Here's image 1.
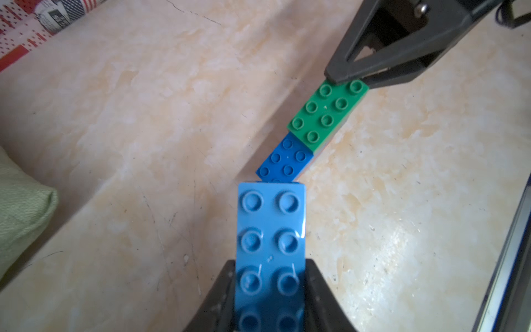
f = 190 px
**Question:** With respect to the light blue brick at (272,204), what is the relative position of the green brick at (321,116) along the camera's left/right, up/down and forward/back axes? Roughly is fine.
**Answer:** right 41 millimetres, up 52 millimetres and forward 70 millimetres

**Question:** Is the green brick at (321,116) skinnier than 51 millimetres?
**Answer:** yes

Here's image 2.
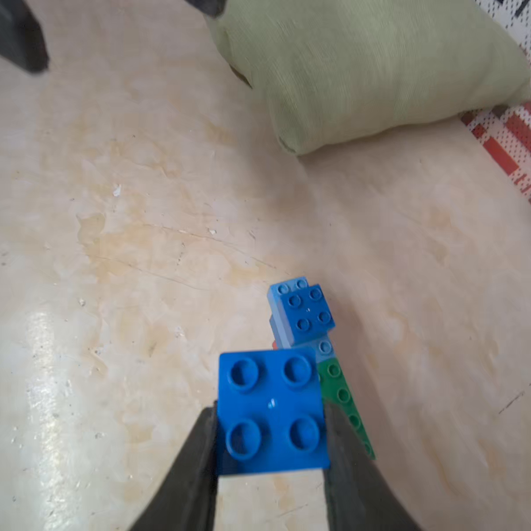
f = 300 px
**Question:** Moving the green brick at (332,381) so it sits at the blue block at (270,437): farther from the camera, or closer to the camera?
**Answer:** closer

